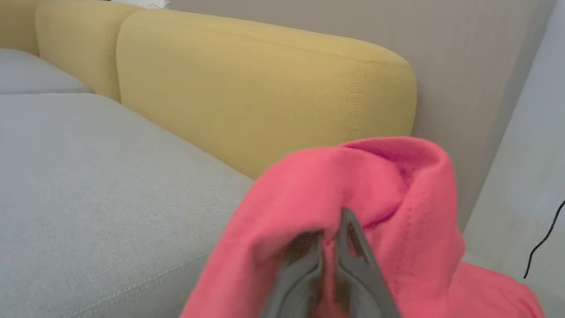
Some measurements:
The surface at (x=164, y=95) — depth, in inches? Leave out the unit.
44.1
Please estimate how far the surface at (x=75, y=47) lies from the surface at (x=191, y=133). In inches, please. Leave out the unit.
39.4
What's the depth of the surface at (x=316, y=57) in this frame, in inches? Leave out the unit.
26.2
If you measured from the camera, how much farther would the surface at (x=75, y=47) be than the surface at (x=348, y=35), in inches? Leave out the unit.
29.4
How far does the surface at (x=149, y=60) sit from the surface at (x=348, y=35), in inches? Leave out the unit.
26.9
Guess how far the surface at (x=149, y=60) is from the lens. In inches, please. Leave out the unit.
45.6
